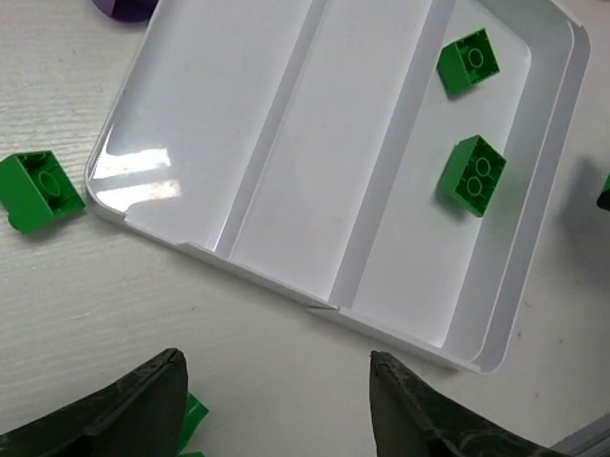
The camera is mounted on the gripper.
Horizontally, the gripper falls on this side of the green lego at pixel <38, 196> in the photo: right
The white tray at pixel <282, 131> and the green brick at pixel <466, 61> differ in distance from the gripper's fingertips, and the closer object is the white tray.
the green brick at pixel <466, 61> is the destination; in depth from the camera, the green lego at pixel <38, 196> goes farther
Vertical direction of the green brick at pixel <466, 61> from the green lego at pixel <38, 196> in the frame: up
